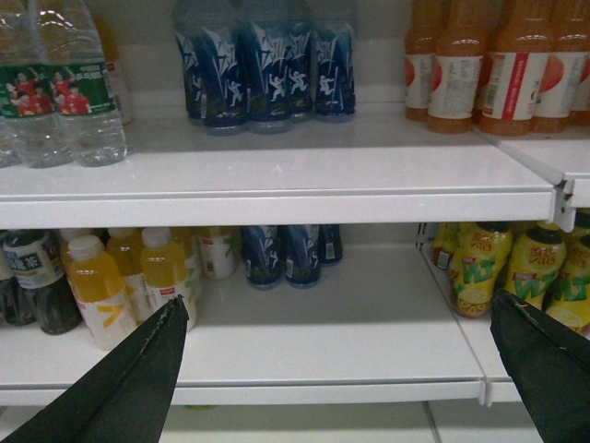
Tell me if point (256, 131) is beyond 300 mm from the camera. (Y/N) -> Y
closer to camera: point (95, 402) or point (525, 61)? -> point (95, 402)
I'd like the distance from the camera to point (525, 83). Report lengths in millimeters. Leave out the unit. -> 476
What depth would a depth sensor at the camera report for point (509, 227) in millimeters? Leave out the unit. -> 561
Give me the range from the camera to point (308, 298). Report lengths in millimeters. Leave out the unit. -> 688
